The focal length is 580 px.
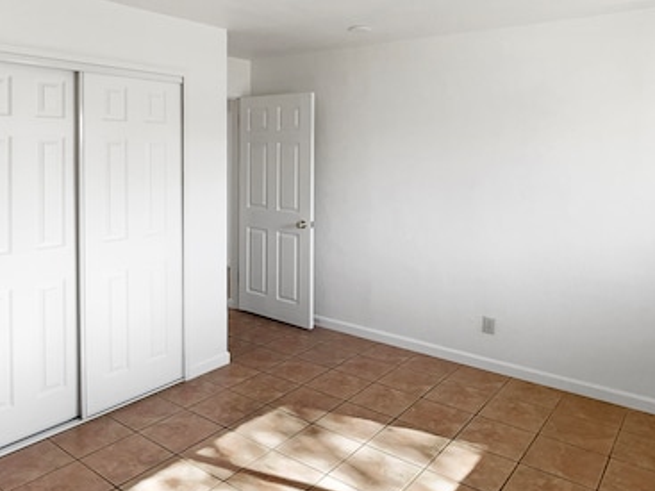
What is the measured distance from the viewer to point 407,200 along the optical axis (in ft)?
15.4

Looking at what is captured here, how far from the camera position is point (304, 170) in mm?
4974

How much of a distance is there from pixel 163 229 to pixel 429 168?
208 centimetres

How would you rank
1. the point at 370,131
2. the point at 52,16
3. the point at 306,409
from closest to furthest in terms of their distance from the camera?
1. the point at 52,16
2. the point at 306,409
3. the point at 370,131

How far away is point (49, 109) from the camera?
9.89 feet

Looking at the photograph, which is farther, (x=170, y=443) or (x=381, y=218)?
(x=381, y=218)

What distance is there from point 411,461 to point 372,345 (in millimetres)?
1892

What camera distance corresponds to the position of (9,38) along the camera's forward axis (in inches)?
109

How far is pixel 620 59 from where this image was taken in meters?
3.70

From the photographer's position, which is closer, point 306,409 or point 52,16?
point 52,16

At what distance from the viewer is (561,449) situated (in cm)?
322

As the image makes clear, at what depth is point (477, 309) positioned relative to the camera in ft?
14.5

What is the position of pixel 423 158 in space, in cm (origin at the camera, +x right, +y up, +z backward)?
(73, 67, -458)

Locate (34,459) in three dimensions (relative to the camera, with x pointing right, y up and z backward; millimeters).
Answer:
(-1505, -1101, -2835)

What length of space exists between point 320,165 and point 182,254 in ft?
5.85

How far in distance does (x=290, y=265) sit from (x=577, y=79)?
2651 millimetres

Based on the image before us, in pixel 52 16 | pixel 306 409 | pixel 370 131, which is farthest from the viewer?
pixel 370 131

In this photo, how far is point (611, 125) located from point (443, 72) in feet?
4.03

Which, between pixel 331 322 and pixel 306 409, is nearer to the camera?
pixel 306 409

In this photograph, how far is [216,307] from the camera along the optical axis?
4.19 m

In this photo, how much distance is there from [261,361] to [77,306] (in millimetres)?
1578

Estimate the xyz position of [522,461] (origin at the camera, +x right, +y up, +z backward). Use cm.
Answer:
(100, -113, -306)

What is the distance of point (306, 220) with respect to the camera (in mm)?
5018
